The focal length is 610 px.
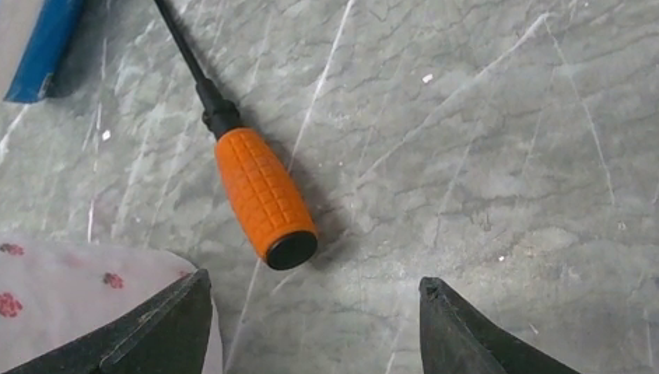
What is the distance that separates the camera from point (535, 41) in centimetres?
20.8

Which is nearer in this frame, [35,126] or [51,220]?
[51,220]

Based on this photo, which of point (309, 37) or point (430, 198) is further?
point (309, 37)

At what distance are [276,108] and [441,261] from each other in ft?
0.347

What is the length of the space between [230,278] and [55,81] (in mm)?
205

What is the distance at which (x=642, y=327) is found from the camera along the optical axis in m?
0.175

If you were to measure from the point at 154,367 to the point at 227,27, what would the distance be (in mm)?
227

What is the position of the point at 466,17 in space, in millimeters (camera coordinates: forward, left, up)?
(225, -50, 62)

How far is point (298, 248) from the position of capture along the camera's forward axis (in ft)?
0.764

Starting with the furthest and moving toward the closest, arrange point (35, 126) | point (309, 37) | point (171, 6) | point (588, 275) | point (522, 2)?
point (35, 126), point (171, 6), point (309, 37), point (522, 2), point (588, 275)

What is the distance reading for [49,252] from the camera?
23.4 cm

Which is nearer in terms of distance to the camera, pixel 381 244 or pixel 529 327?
pixel 529 327

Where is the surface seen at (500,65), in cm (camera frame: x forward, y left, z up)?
(21.4, -6.0, 4.3)

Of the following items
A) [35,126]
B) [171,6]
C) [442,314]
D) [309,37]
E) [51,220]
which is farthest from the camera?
[35,126]

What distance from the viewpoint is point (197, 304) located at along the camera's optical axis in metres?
0.134

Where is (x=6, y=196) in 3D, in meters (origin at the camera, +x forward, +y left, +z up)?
(0.407, 0.217, -0.007)

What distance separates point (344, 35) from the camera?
0.257 metres

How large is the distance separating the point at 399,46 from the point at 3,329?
17.3 cm

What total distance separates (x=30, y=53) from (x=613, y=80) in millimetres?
301

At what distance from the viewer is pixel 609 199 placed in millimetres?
186

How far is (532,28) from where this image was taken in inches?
8.23

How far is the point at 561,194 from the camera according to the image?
195 millimetres
